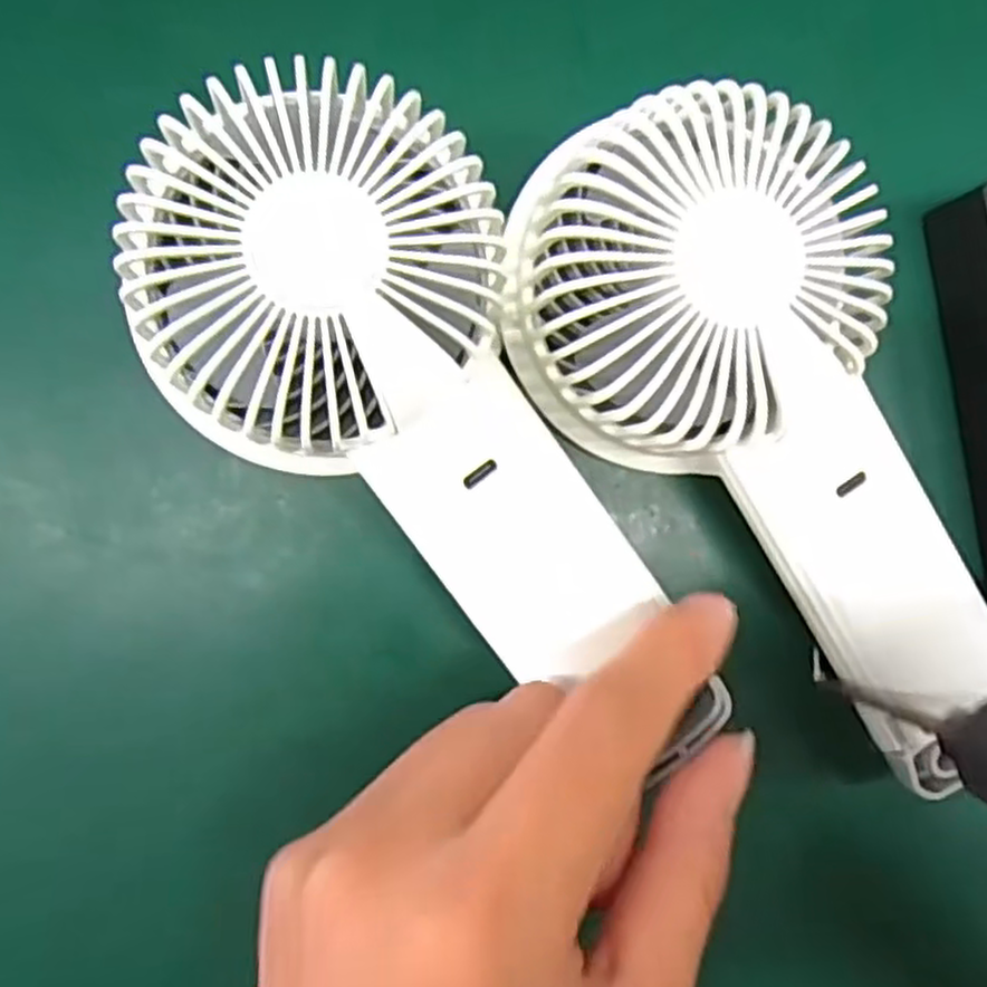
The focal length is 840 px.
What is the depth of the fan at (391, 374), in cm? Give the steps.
Opposite edges: (265, 60), (523, 683)
True size: about 15.3 cm
Size in pixels = sqrt((523 - 265)^2 + (683 - 60)^2) = 674 px
Depth = focal length * true size / size in pixels = 840 * 15.3 / 674 = 19.1 cm
